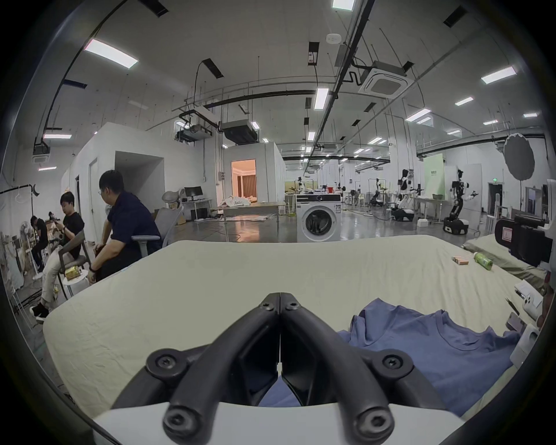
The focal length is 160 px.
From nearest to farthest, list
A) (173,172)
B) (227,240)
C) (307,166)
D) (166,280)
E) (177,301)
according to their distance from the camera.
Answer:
(177,301) → (166,280) → (227,240) → (173,172) → (307,166)

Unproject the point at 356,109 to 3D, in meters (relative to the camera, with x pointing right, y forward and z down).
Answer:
(3.900, 6.355, -5.726)

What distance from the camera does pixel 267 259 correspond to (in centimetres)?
79.3

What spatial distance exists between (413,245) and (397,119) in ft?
24.600

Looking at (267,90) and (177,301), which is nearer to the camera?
(177,301)

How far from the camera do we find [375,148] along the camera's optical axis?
711.9cm

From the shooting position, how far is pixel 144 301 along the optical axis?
400 millimetres

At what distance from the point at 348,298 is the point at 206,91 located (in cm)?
744.7

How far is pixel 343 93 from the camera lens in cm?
520.8

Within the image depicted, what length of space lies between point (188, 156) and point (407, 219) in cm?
797.3

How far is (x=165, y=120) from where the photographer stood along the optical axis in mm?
5261

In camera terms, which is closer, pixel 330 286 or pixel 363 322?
pixel 363 322

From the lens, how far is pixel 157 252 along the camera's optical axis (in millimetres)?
859

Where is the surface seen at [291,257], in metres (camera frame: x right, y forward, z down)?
(0.067, 0.813, 0.172)

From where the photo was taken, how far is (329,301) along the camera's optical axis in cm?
44.6

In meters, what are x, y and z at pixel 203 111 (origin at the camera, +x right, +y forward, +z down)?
(-2.114, 3.645, -3.154)

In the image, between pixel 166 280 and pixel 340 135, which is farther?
pixel 340 135

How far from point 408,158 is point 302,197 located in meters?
6.465

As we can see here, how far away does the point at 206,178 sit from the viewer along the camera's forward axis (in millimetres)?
6235

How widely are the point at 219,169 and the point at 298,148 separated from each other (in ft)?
14.452

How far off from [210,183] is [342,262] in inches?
259.72

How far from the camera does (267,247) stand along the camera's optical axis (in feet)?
3.188

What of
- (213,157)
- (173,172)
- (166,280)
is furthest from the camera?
(213,157)
